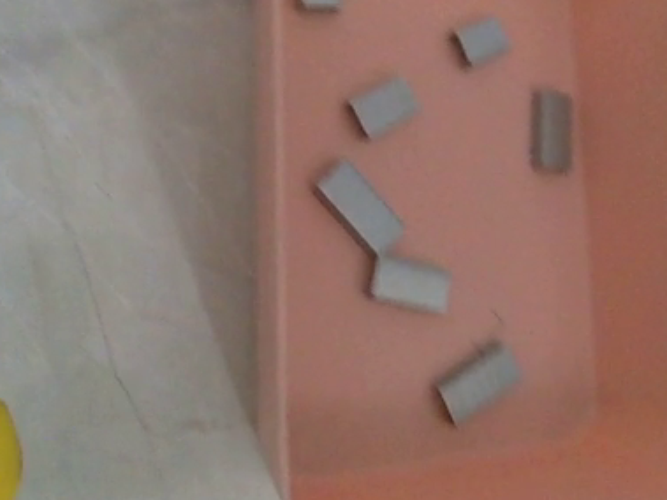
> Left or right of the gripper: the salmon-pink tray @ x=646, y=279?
right
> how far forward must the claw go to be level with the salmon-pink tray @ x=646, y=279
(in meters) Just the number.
0.11
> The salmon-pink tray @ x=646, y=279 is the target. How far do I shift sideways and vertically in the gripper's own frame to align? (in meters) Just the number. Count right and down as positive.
[0.09, 0.05]
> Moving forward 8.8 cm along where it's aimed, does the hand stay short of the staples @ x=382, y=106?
Yes.
